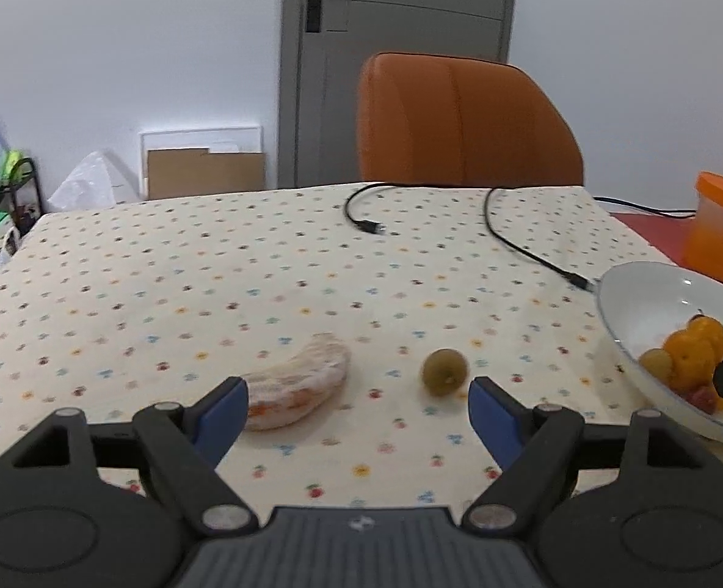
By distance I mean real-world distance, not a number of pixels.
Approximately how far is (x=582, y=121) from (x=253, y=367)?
4.472 feet

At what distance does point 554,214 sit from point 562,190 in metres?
0.096

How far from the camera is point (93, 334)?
27.5 centimetres

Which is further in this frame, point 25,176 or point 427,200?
point 25,176

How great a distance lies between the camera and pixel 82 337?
0.891 ft

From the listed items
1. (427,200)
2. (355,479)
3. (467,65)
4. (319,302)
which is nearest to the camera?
(355,479)

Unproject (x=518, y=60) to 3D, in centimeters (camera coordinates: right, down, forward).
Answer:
(61.2, -89.9, 151.9)

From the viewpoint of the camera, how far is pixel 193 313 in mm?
305

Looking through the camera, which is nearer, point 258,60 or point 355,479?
point 355,479

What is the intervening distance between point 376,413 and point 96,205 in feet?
4.823

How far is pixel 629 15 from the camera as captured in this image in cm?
92.4

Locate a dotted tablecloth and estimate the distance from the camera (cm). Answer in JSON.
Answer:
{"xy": [195, 297], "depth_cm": 32.1}

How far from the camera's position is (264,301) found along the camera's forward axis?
1.063 feet

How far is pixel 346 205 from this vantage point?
460mm

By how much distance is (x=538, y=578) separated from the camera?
4.8cm

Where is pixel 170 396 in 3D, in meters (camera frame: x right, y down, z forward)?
(-0.109, 0.059, 0.241)

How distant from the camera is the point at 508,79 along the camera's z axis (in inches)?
27.96

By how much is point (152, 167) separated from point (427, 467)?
1613mm
